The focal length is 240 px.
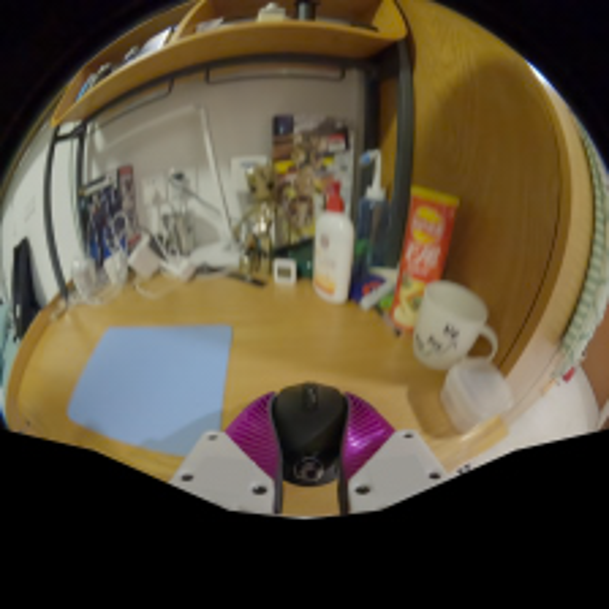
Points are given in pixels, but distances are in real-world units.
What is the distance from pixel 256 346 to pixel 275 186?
1.144 ft

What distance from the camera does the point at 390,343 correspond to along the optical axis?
0.326 meters

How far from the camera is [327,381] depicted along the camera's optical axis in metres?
0.271

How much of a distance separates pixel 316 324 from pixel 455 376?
214 mm

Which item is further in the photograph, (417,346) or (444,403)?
(417,346)

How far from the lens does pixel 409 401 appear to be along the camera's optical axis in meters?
0.242

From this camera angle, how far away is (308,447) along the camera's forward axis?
3.95 inches

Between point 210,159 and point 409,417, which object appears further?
point 210,159

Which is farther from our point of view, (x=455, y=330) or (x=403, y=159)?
(x=403, y=159)

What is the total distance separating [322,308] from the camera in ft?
1.307

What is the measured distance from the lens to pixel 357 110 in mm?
462

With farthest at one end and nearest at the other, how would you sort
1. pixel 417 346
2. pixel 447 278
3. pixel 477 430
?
pixel 447 278 > pixel 417 346 > pixel 477 430

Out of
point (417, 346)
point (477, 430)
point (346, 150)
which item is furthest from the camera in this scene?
point (346, 150)

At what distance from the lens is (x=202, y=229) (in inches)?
23.40

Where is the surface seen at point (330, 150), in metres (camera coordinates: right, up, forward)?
(0.058, 0.354, 0.467)

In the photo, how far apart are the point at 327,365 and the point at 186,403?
7.10 inches

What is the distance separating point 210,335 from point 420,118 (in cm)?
53.5

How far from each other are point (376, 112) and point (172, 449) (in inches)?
29.74

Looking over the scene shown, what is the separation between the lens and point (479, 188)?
0.748 ft

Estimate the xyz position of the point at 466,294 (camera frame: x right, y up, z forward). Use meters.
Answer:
(0.226, 0.012, 0.278)

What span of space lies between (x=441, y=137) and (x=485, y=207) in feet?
0.499

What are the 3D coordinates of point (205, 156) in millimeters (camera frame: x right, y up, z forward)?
(-259, 382, 488)

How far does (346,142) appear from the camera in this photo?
457 millimetres
